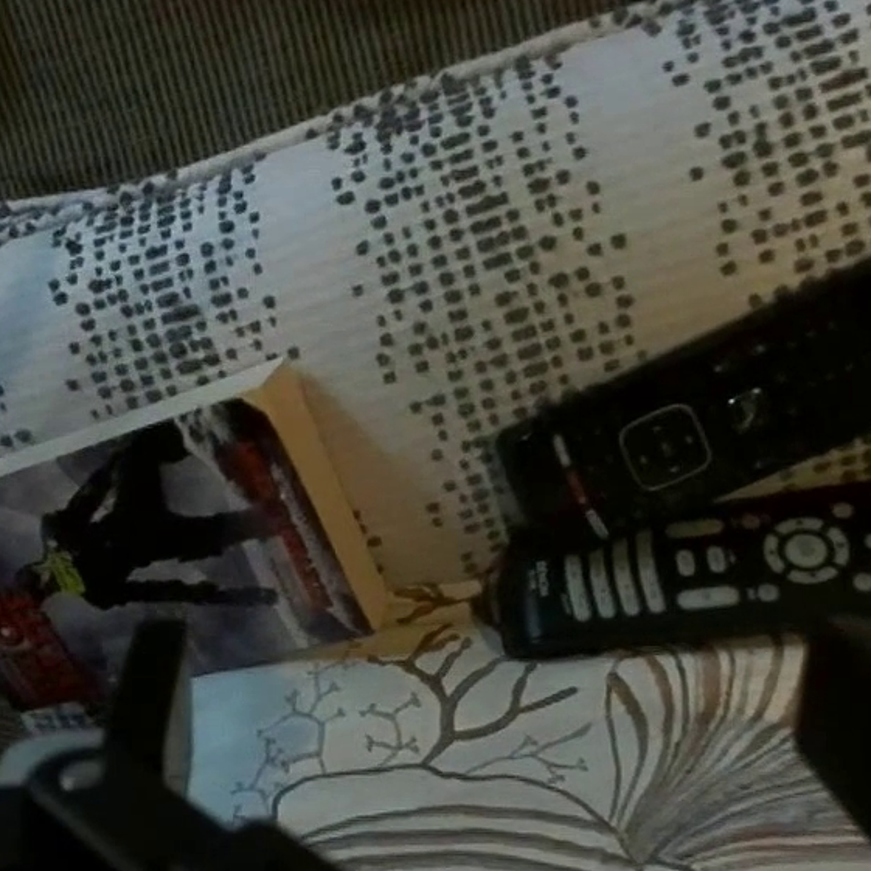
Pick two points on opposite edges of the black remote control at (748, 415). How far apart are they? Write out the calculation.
True span ≈ 5.2 cm
Edges: (711, 334), (774, 471)
Span in the image = sqrt((774 - 711)^2 + (471 - 334)^2) = 151 px
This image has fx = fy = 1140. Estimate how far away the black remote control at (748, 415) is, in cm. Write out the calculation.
Distance = focal length * true span / span in the image = 1140 * 5.2 / 151 = 39.3 cm
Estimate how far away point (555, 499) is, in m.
0.408
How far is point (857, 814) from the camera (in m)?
0.146
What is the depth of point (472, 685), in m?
0.404
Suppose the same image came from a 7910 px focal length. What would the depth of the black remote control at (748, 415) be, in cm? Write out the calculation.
Distance = focal length * true span / span in the image = 7910 * 5.2 / 151 = 272.4 cm
